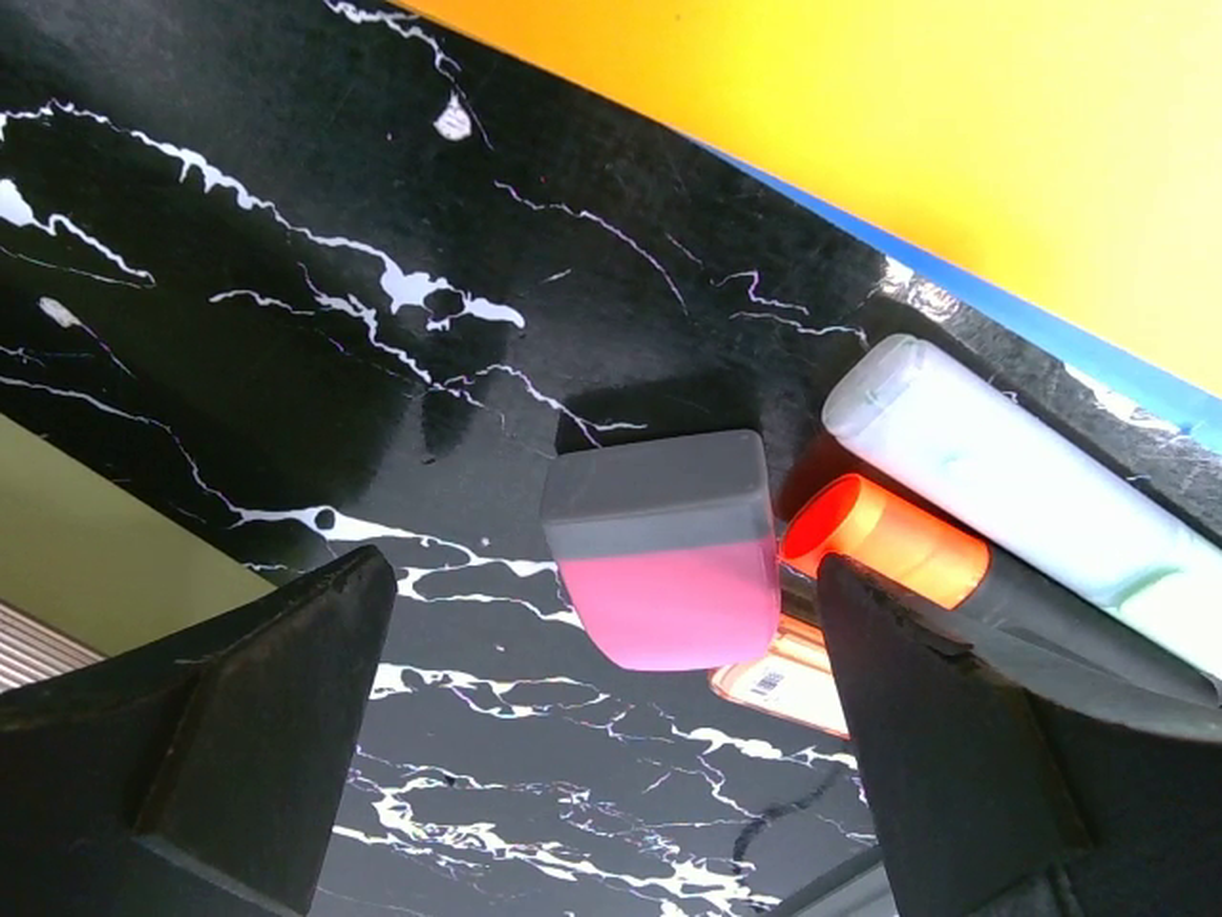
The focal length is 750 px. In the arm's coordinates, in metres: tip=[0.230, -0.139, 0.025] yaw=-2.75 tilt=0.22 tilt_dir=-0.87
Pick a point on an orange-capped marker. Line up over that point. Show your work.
Orange-capped marker: at (860, 520)
Where the gripper would land: (604, 562)
Error right in the image: about 0.050 m
Error up in the image: about 0.011 m
Image right, in the arm's axes = (cos(yaw), sin(yaw)) = (cos(-2.75), sin(-2.75)) = (-0.924, -0.382)
Image up, in the arm's axes = (-sin(yaw), cos(yaw)) = (0.382, -0.924)
Move = error right * image right + error up * image up = 0.050 * (-0.924, -0.382) + 0.011 * (0.382, -0.924) = (-0.042, -0.029) m
New position = tip + move = (0.230, -0.139) + (-0.042, -0.029) = (0.188, -0.168) m
Length of the move = sqrt((-0.042)^2 + (-0.029)^2) = 0.051 m
Lined up before moving (within 0.02 m)? 0.051 >= 0.02, so no
